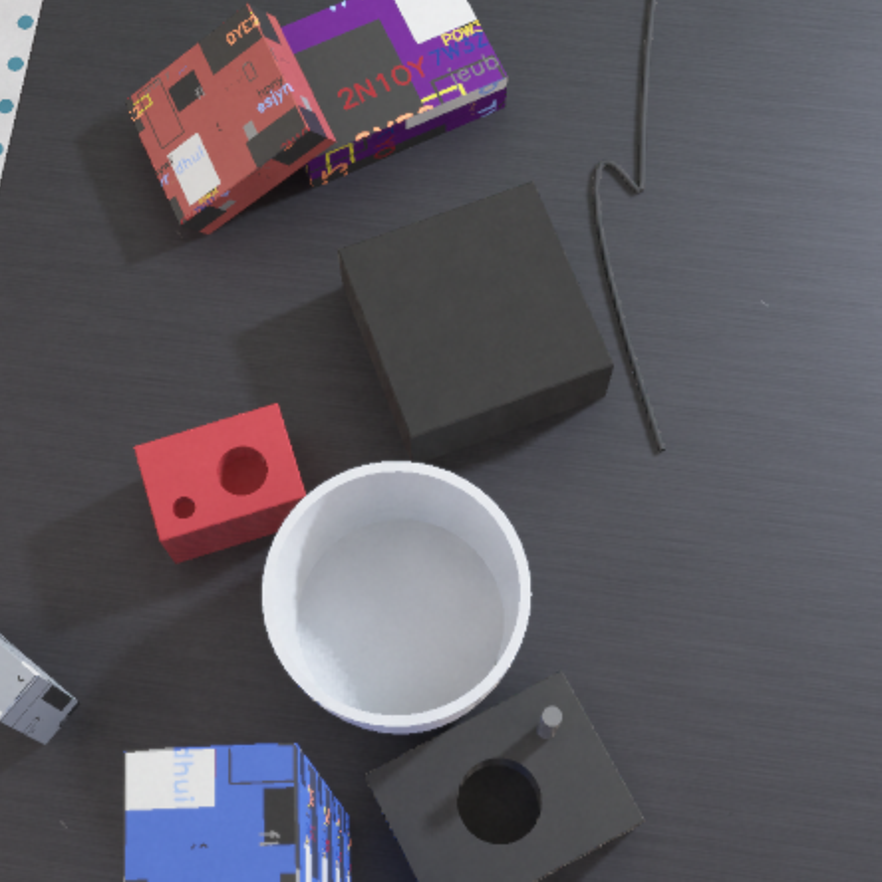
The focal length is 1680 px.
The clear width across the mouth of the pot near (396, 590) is 96 millimeters.
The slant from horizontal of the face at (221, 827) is 0°.
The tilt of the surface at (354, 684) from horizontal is 0°.
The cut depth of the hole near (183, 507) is 8 millimeters.
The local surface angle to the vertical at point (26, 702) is 1°.
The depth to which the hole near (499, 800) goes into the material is 28 millimeters.
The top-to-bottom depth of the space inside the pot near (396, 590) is 60 millimeters.
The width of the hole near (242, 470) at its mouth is 21 millimeters.
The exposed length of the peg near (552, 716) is 40 millimeters.
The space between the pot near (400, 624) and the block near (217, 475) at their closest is 7 millimeters.
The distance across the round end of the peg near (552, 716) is 7 millimeters.
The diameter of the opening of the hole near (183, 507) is 9 millimeters.
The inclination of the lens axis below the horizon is 73°.
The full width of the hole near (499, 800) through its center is 33 millimeters.
